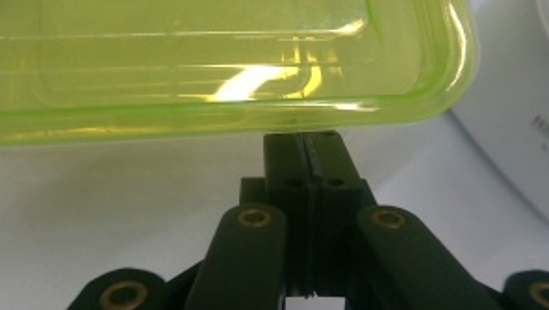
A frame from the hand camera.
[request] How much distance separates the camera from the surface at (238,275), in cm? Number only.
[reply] 6.3
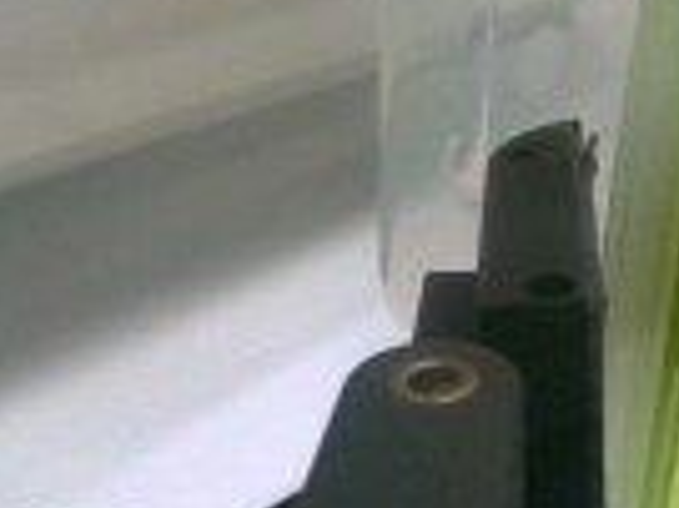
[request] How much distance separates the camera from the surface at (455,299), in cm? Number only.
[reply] 9.2
